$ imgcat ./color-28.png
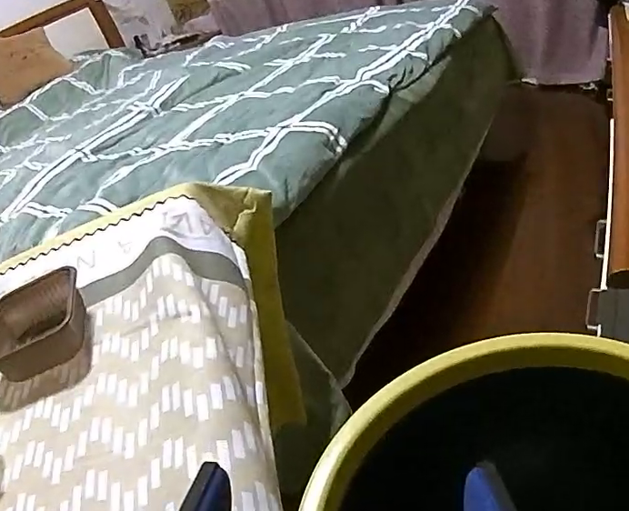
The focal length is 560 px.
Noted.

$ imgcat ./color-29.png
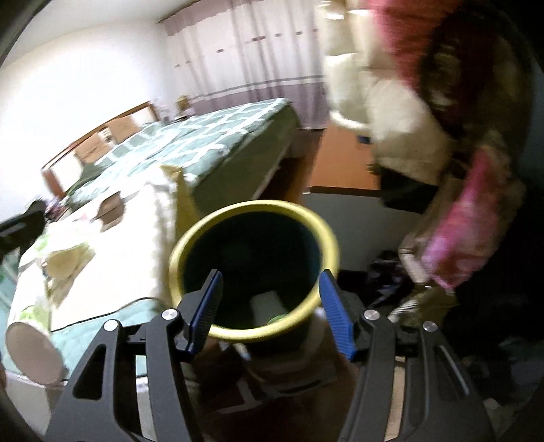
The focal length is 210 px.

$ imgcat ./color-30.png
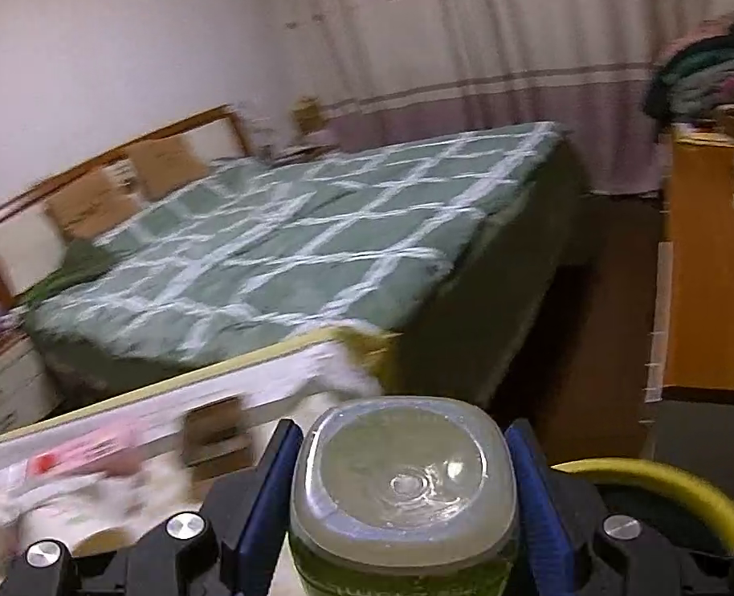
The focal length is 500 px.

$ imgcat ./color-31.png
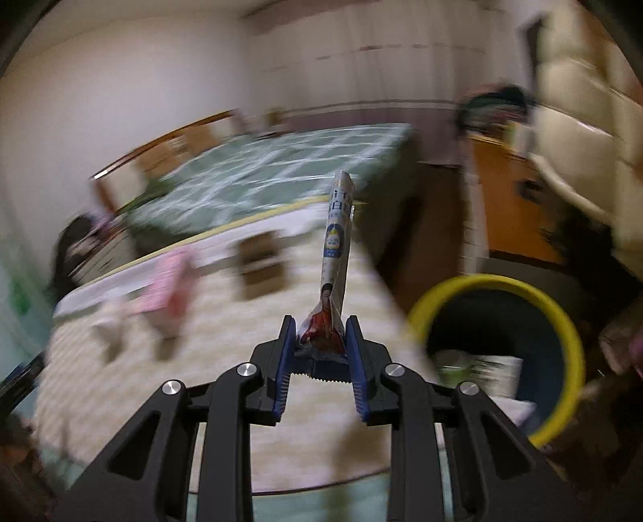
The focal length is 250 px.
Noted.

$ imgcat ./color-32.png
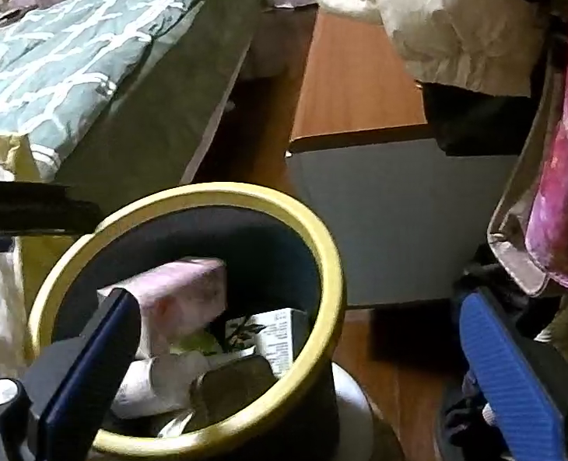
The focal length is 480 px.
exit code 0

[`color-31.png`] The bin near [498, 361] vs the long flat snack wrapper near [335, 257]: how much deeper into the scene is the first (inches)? ~5.8 in.
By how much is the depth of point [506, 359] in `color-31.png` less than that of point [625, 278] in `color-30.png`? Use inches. 62.1 in.
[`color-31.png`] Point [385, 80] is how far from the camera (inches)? ~83.9 in.
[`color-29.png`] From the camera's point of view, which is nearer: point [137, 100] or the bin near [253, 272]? The bin near [253, 272].
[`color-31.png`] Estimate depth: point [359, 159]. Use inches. ~44.5 in.
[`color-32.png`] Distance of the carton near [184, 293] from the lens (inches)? ~14.4 in.
